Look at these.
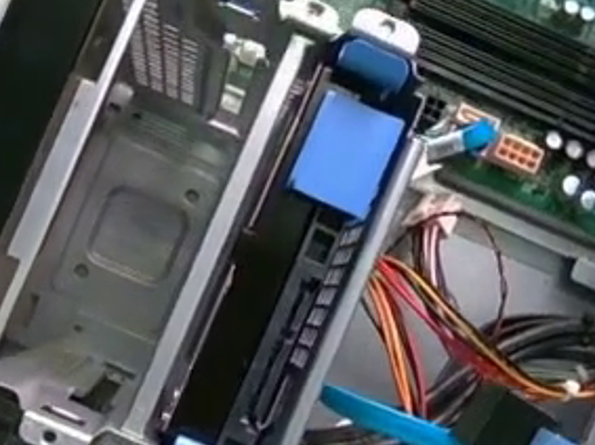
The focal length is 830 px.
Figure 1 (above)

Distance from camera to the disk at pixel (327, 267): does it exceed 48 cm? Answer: no
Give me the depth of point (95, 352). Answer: 34.7 cm
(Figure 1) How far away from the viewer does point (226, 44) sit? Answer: 24.8 cm
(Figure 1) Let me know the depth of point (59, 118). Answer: 18.8 cm
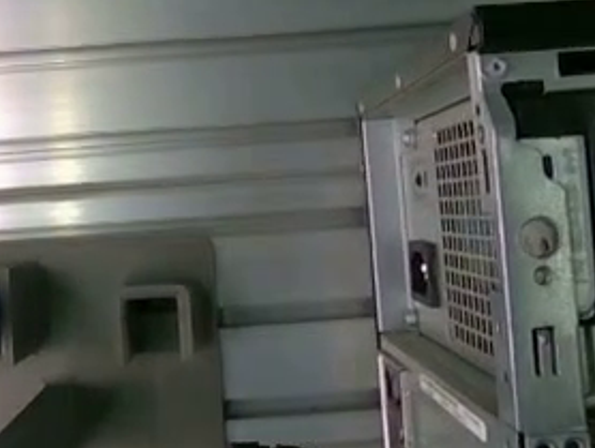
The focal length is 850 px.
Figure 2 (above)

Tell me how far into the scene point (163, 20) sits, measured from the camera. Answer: 37.0 cm
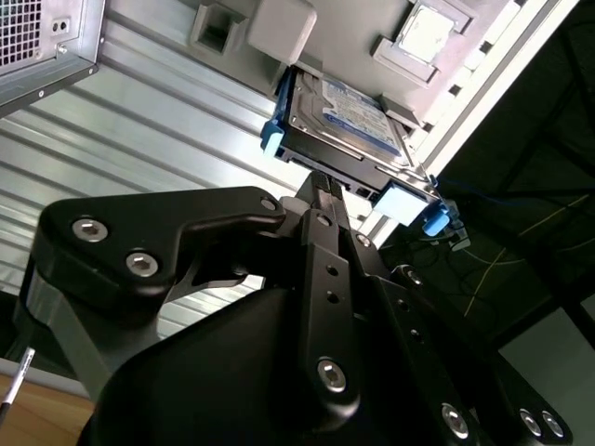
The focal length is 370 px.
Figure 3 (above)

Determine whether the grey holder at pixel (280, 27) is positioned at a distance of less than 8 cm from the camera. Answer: no
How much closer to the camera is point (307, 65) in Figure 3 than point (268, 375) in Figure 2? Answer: 9.1 cm
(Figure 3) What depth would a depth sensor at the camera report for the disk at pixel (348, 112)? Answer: 25.9 cm
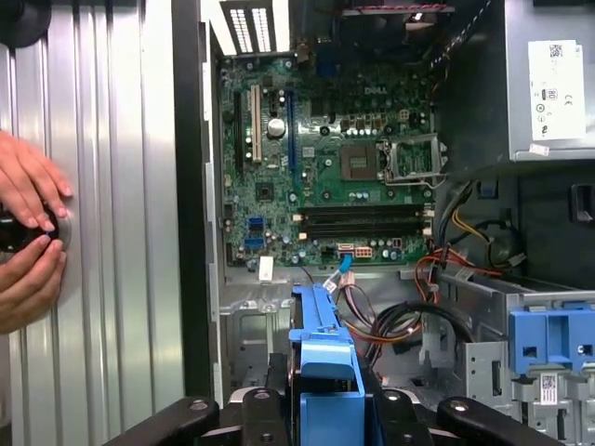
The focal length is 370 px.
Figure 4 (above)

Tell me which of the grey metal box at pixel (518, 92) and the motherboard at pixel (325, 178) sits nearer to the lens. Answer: the grey metal box
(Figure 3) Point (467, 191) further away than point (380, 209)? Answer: yes
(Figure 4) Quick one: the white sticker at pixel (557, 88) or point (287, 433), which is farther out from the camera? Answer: the white sticker at pixel (557, 88)
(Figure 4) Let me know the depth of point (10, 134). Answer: 43.1 cm
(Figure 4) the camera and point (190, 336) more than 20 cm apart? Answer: yes
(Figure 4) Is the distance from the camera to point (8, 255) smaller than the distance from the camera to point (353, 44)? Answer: no
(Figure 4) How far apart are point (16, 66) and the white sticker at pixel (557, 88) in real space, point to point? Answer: 58.0 cm
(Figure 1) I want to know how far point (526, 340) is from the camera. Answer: 32.2 cm
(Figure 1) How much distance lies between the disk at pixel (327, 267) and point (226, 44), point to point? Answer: 7.8 cm
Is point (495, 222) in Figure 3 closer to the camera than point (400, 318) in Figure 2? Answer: no
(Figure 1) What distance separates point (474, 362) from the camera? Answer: 29.5 cm
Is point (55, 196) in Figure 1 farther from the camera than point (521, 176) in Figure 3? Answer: no
